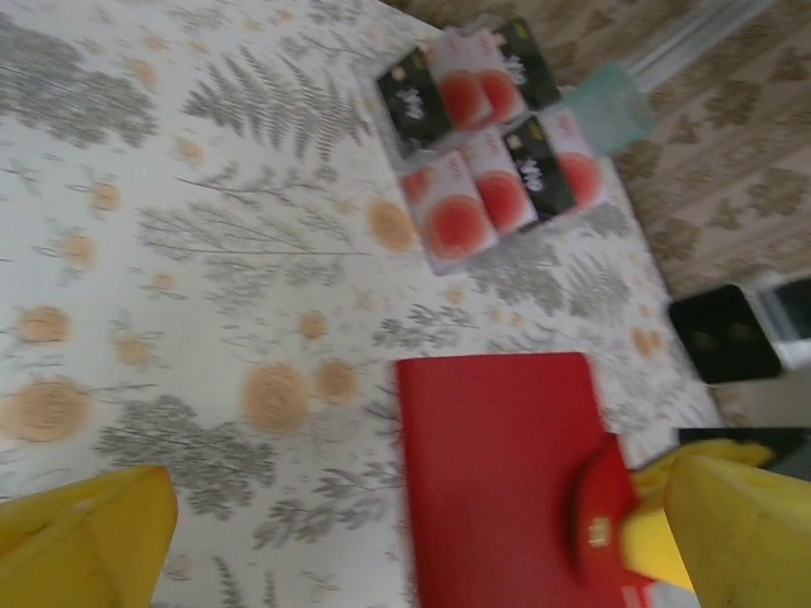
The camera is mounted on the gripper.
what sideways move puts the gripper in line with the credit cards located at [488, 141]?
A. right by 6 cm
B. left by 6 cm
A
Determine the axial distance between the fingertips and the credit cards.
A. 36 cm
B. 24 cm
A
